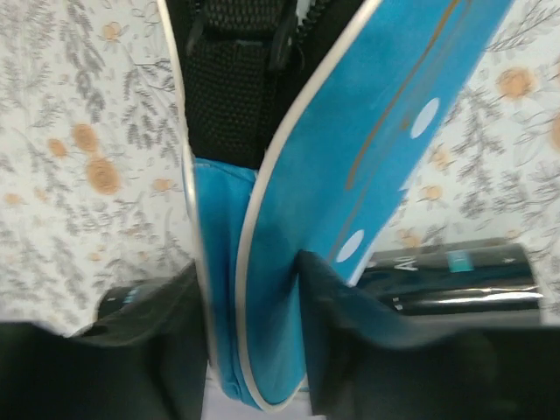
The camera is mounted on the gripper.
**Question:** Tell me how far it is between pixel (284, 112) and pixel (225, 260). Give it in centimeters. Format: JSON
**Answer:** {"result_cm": 4.6}

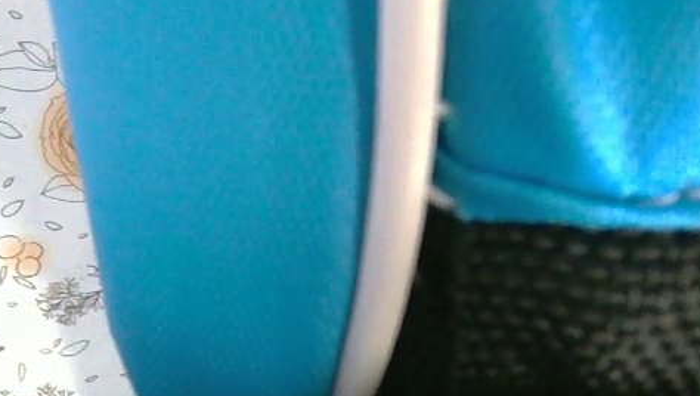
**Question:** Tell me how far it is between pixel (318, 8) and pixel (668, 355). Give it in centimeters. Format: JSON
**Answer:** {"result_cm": 5.2}

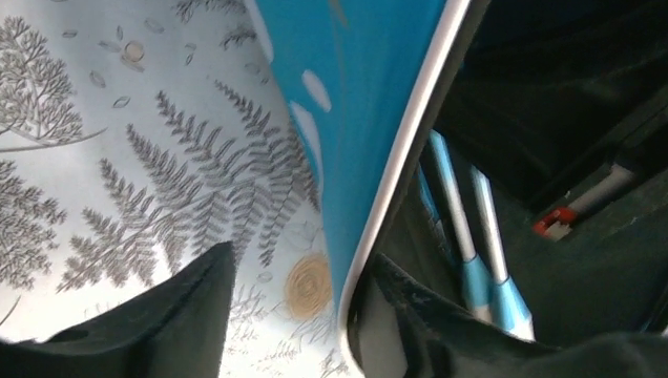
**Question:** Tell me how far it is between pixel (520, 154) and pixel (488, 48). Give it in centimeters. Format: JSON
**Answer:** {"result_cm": 4.5}

